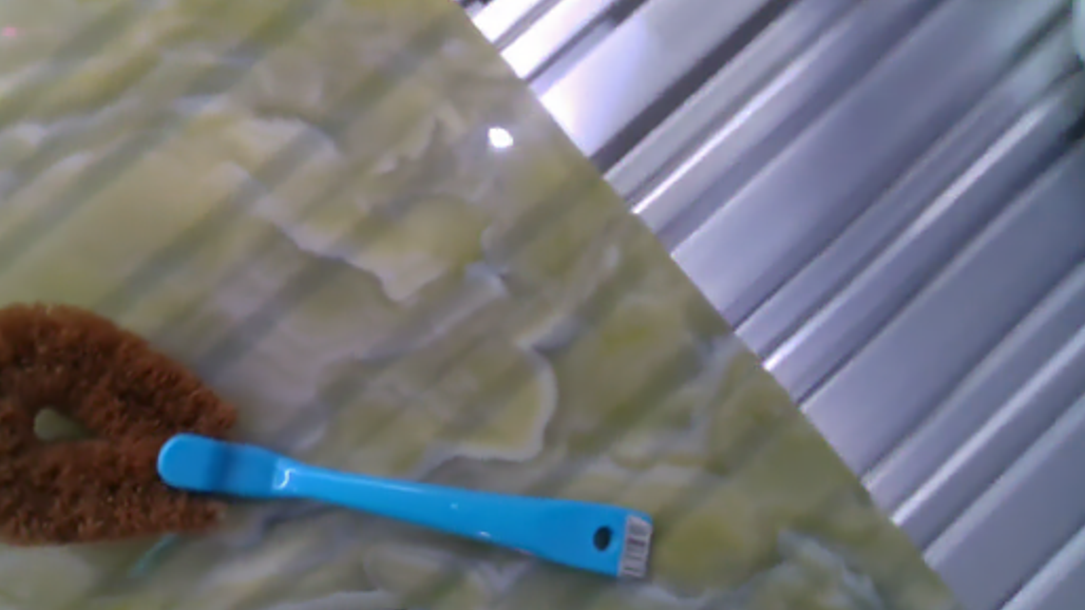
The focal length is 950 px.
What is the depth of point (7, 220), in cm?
35.3
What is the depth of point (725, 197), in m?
0.380
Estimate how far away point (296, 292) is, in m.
0.362
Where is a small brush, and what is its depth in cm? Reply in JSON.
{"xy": [589, 535], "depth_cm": 35.4}
